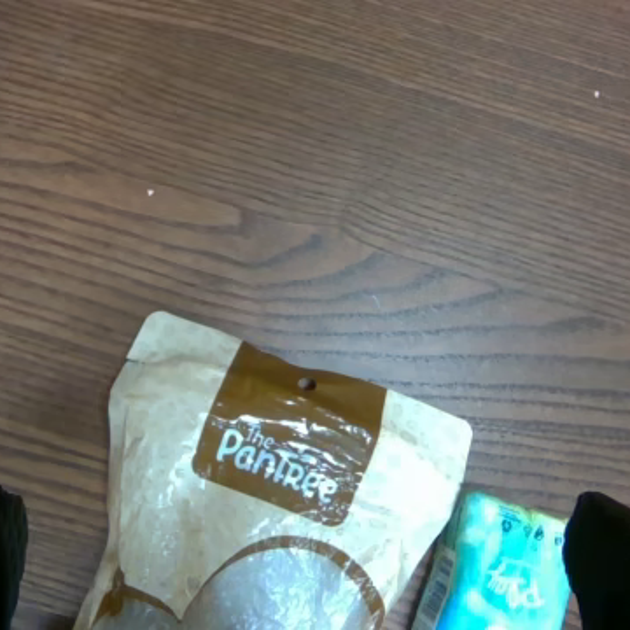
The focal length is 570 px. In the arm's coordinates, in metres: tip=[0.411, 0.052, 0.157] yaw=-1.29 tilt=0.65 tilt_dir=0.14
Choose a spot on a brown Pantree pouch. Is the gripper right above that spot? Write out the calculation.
Brown Pantree pouch: at (286, 469)
Spot straight below the gripper: (253, 461)
Error right in the image ~ 0.013 m
Error up in the image ~ -0.004 m
Image right, in the arm's axes = (cos(yaw), sin(yaw)) = (cos(-1.29), sin(-1.29)) = (0.277, -0.961)
Image up, in the arm's axes = (-sin(yaw), cos(yaw)) = (0.961, 0.277)
Move = error right * image right + error up * image up = 0.013 * (0.277, -0.961) + (-0.004) * (0.961, 0.277) = (0.000, -0.014) m
New position = tip + move = (0.411, 0.052) + (0.000, -0.014) = (0.411, 0.038) m
Length of the move = sqrt(0.000**2 + (-0.014)**2) = 0.014 m
Lined up (within 0.02 m)? 0.014 < 0.02, so yes
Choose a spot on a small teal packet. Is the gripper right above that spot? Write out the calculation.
Small teal packet: at (496, 588)
Spot straight below the gripper: (253, 461)
Error right in the image ~ 0.100 m
Error up in the image ~ -0.051 m
Image right, in the arm's axes = (cos(yaw), sin(yaw)) = (cos(-1.29), sin(-1.29)) = (0.277, -0.961)
Image up, in the arm's axes = (-sin(yaw), cos(yaw)) = (0.961, 0.277)
Move = error right * image right + error up * image up = 0.100 * (0.277, -0.961) + (-0.051) * (0.961, 0.277) = (-0.021, -0.110) m
New position = tip + move = (0.411, 0.052) + (-0.021, -0.110) = (0.390, -0.058) m
Length of the move = sqrt((-0.021)**2 + (-0.110)**2) = 0.112 m
Lined up (within 0.02 m)? 0.112 >= 0.02, so no
